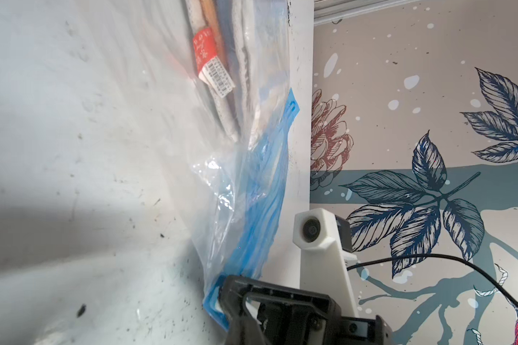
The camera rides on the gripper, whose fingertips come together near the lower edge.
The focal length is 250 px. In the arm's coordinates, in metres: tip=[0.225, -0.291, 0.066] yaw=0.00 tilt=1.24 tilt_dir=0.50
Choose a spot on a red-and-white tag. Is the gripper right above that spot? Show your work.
Red-and-white tag: at (213, 74)
Where the gripper would land: (139, 306)
Gap right in the image ≈ 0.047 m
Gap up in the image ≈ 0.118 m
Image right, in the arm's axes = (cos(yaw), sin(yaw)) = (cos(0.00), sin(0.00)) = (1.000, 0.000)
Image up, in the arm's axes = (-sin(yaw), cos(yaw)) = (0.000, 1.000)
Move = gap right × image right + gap up × image up = 0.047 × (1.000, 0.000) + 0.118 × (0.000, 1.000) = (0.047, 0.118) m
New position = tip + move = (0.225, -0.291) + (0.047, 0.118) = (0.272, -0.173) m
Distance to move = √(0.047² + 0.118²) = 0.127 m
Lined up (within 0.02 m)? 0.127 ≥ 0.02, so no
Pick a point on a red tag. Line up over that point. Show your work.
Red tag: at (203, 39)
Where the gripper would land: (139, 306)
Gap right in the image ≈ 0.039 m
Gap up in the image ≈ 0.135 m
Image right, in the arm's axes = (cos(yaw), sin(yaw)) = (cos(0.00), sin(0.00)) = (1.000, 0.000)
Image up, in the arm's axes = (-sin(yaw), cos(yaw)) = (0.000, 1.000)
Move = gap right × image right + gap up × image up = 0.039 × (1.000, 0.000) + 0.135 × (0.000, 1.000) = (0.039, 0.135) m
New position = tip + move = (0.225, -0.291) + (0.039, 0.135) = (0.264, -0.156) m
Distance to move = √(0.039² + 0.135²) = 0.141 m
Lined up before the move (within 0.02 m)? 0.141 ≥ 0.02, so no
